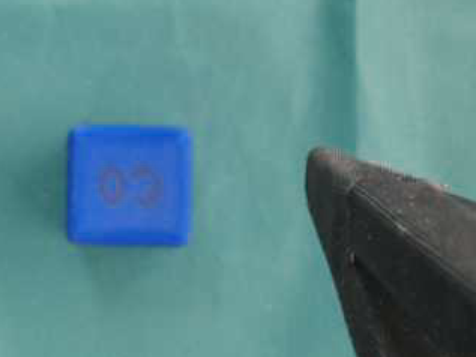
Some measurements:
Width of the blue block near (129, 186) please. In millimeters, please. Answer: 39 millimeters.
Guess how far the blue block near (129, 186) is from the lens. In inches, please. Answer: 11.9 inches.
